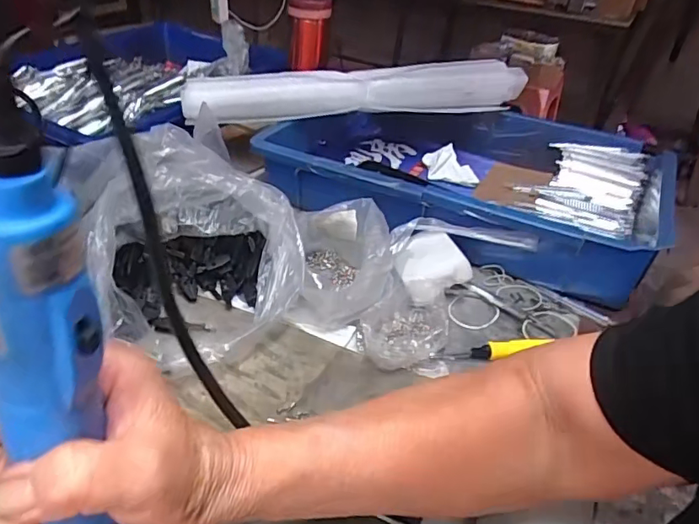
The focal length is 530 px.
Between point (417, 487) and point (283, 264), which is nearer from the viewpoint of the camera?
point (417, 487)

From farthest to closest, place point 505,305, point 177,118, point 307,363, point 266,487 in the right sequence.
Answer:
point 177,118, point 505,305, point 307,363, point 266,487

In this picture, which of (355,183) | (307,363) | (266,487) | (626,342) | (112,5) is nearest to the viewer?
(266,487)

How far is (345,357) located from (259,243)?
154mm

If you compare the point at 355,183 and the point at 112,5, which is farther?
the point at 112,5

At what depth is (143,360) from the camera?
0.21m

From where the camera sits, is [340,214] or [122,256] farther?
[340,214]

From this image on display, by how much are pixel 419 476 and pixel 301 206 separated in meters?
0.40

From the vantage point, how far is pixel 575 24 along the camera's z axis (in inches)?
61.65

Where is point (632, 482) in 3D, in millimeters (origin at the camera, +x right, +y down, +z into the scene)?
(140, 109, 270)

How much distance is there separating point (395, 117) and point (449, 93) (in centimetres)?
7.3

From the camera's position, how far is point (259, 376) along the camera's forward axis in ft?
1.37

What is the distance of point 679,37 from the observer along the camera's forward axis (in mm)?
1552

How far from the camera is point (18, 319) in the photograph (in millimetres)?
145

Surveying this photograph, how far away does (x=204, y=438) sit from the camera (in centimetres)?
22.8

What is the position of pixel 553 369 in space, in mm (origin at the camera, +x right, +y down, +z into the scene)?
(104, 55, 277)

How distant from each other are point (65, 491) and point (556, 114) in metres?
1.64

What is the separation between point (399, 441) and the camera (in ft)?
0.84

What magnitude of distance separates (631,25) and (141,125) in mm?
1467

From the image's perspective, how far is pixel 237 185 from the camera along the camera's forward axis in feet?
1.50

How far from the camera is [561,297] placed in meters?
0.52

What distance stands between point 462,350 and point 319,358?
120 mm

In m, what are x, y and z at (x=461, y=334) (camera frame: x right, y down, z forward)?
(0.098, 0.064, 0.476)
